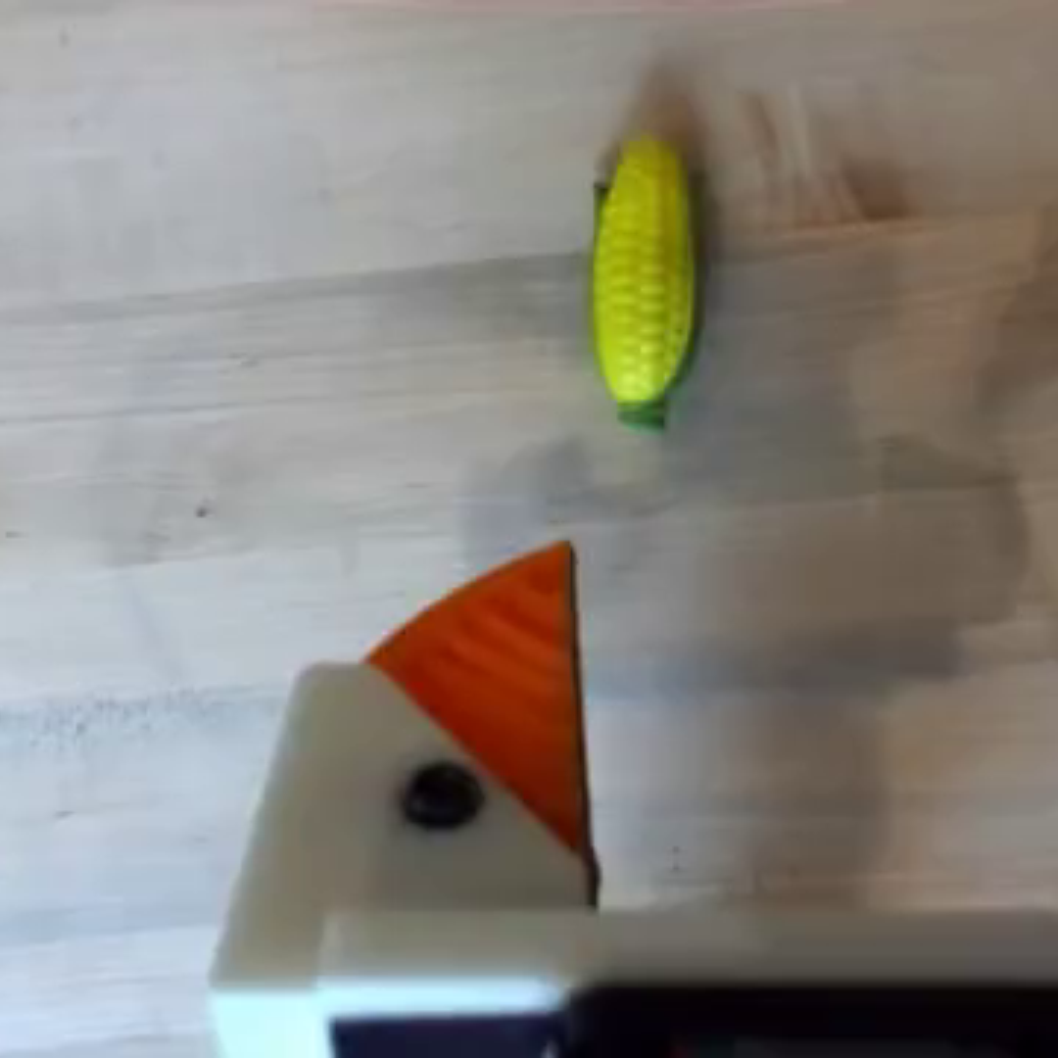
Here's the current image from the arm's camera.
In real life, the small yellow toy corn vegetable at x=642, y=236 is about 89 mm long.
The small yellow toy corn vegetable at x=642, y=236 is approximately 32 mm in width.
